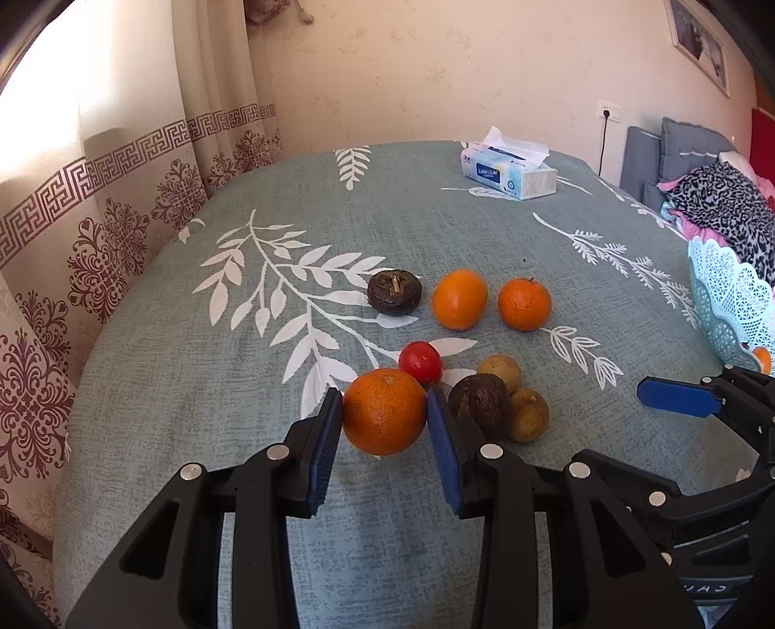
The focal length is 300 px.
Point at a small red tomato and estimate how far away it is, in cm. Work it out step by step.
Location: (421, 361)
Opposite edges: (404, 348), (441, 375)
Apparent size = √((441 - 404)² + (375 - 348)²) = 46 px
Real size ≈ 2.5 cm
Distance = focal length × real size / apparent size = 300 × 2.5 / 46 = 16.3 cm
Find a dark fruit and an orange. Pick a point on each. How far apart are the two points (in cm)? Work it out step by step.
Dark fruit: pixel (394, 293), depth ≈ 20.4 cm
Orange: pixel (383, 420), depth ≈ 11.2 cm
Difference in the image plane ≈ 5.7 cm
Depth difference = 20.4 - 11.2 = 9.2 cm
Distance = √(difference in the image plane² + depth difference²) = √(5.7² + 9.2²) = 10.8 cm
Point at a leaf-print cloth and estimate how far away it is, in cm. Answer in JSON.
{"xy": [184, 376], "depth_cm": 17.6}
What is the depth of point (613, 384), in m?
0.15
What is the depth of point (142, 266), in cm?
37.1
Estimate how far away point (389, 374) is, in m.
0.12
